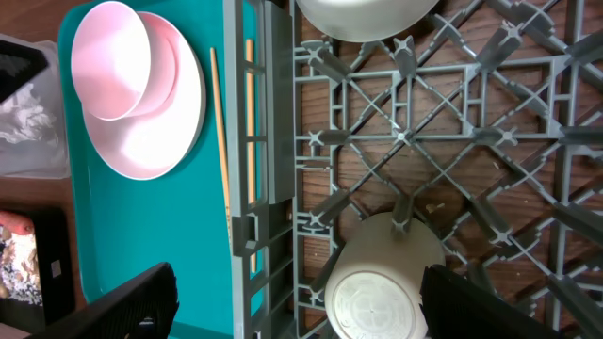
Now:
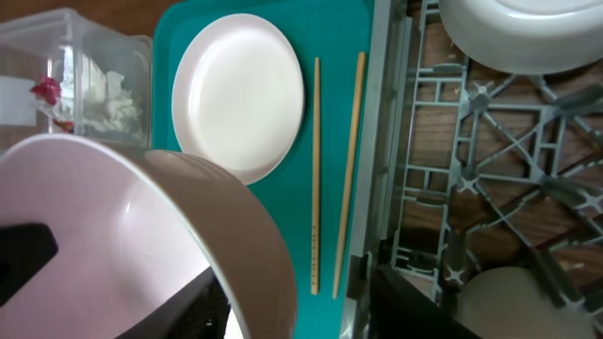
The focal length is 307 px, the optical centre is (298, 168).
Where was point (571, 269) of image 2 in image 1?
[435, 210]
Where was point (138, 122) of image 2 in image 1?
[53, 130]
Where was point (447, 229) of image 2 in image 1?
[334, 189]
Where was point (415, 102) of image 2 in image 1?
[294, 79]
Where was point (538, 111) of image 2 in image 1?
[391, 76]
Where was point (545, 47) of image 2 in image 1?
[361, 15]
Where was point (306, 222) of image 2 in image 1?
[222, 205]
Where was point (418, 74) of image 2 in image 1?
[294, 53]
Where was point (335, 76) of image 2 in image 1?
hidden
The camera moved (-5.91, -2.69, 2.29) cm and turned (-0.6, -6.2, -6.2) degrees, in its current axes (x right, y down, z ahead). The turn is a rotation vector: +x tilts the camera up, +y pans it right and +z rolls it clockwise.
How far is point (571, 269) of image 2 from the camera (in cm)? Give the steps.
Match in image 1: (435, 210)
Lens distortion: small
With the camera's turn undone = (435, 210) rotated by (0.6, 6.2, 6.2) degrees = (471, 226)
Shift in x = 471 − 571 = -100 px
Pixels from centre = 471 − 298 = 173 px
Depth = (focal length × move right − pixels from centre × move ahead) ÷ shift = (307 × (-5.91) − 173 × 2.29) ÷ (-100) = (-1814.37 − 396.17) ÷ (-100) = -2210.54 ÷ (-100) = 22.1 cm
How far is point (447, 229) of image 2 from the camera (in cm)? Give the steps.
Match in image 1: (334, 189)
Lens distortion: small
With the camera's turn undone = (334, 189) rotated by (0.6, 6.2, 6.2) degrees = (366, 192)
Shift in x = 366 − 447 = -81 px
Pixels from centre = 366 − 298 = 68 px
Depth = (focal length × move right − pixels from centre × move ahead) ÷ shift = (307 × (-5.91) − 68 × 2.29) ÷ (-81) = (-1814.37 − 155.72) ÷ (-81) = -1970.09 ÷ (-81) = 24.3 cm
